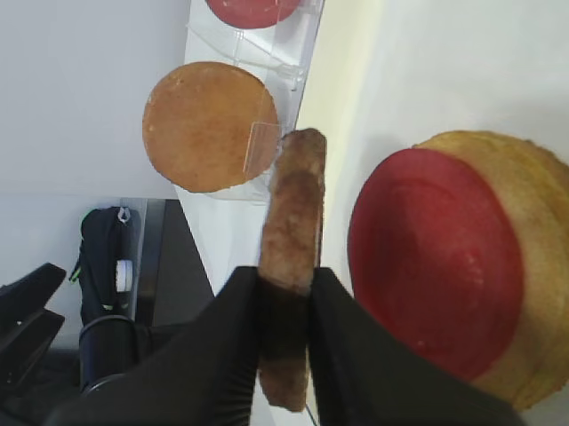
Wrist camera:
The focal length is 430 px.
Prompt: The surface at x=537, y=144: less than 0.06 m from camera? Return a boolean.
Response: False

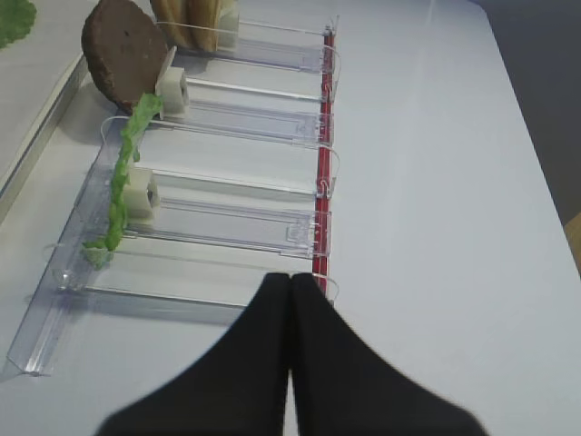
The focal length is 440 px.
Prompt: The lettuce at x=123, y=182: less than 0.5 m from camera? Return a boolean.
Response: True

